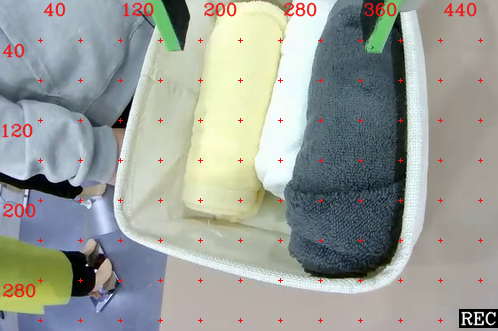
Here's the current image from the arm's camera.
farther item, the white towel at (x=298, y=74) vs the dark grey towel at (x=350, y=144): white towel
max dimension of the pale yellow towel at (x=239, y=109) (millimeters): 203
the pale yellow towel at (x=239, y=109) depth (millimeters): 272
